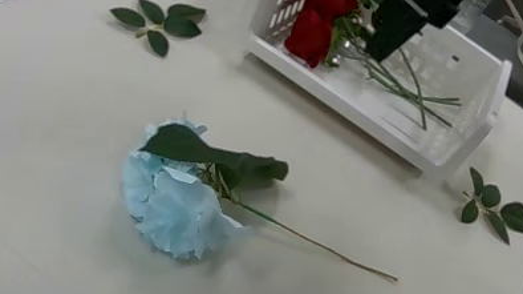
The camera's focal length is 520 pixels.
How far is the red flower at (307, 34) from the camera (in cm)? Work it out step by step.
Real size ≈ 6.4 cm
Endpoints: (293, 24), (329, 49)
Size in the image = √((329 - 293)² + (49 - 24)²) = 44 px
Distance from the camera = focal length × real size / size in the image = 520 × 6.4 / 44 = 75.6 cm
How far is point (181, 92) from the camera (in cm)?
63.6
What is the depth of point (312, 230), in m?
0.580
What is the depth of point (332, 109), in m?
0.754
